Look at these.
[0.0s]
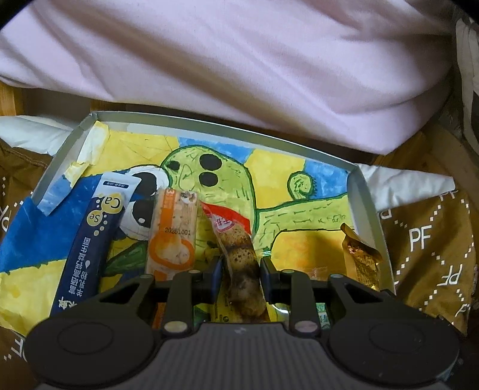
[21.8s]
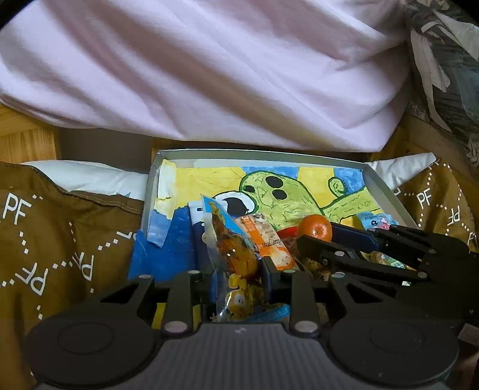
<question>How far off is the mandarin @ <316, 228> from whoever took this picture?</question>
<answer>7.3 inches</answer>
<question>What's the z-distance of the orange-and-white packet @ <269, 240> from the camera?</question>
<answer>7.8 inches</answer>
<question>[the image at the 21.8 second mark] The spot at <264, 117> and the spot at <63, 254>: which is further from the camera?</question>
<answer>The spot at <264, 117></answer>
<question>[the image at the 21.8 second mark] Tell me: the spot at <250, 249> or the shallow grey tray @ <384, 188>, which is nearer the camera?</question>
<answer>The spot at <250, 249></answer>
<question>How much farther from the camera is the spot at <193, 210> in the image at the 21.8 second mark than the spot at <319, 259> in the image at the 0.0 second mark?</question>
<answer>1.3 inches</answer>
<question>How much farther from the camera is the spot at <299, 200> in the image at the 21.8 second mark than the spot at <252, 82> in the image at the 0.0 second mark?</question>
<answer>3.9 inches</answer>
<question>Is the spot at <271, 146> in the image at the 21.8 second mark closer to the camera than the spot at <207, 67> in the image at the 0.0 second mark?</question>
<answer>Nope</answer>
